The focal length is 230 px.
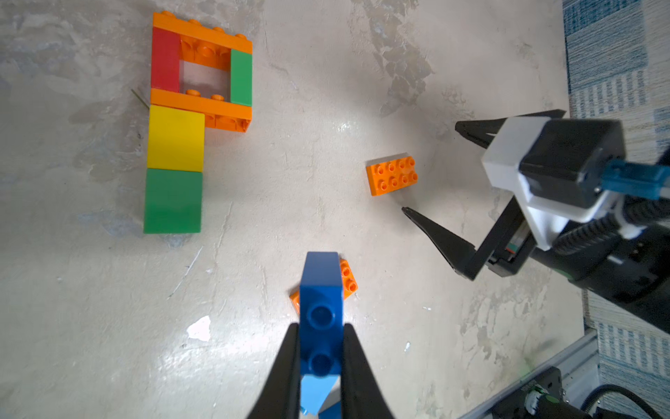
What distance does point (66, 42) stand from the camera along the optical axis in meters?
0.156

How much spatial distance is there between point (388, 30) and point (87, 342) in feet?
1.279

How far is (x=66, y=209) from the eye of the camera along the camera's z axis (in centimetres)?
15.1

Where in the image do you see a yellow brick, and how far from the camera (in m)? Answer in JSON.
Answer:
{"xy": [176, 138], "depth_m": 0.154}

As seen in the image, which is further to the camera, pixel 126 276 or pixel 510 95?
pixel 510 95

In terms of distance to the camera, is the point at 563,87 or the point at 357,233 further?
the point at 563,87

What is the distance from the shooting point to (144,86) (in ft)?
0.570

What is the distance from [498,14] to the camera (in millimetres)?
407

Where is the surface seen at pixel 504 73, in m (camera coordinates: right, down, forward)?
(0.312, -0.210, 0.403)

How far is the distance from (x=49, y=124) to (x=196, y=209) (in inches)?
4.13

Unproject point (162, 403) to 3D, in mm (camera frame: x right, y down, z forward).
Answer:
(-115, 134, 167)

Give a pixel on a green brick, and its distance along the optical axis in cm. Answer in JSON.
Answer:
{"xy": [173, 201], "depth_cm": 15.1}

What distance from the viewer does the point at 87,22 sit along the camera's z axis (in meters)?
0.161

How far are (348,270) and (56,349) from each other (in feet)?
0.686

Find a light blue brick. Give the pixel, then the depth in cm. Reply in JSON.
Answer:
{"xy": [313, 391], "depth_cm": 20.1}

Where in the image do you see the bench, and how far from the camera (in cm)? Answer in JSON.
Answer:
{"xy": [109, 325], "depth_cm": 15.7}

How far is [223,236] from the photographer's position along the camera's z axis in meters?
0.191

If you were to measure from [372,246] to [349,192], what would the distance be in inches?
2.41

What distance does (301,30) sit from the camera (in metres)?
0.233

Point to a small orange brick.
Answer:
[348, 277]

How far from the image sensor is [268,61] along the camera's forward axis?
216 millimetres

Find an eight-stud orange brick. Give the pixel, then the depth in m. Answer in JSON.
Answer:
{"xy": [391, 176], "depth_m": 0.262}

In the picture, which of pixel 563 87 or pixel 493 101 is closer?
pixel 493 101
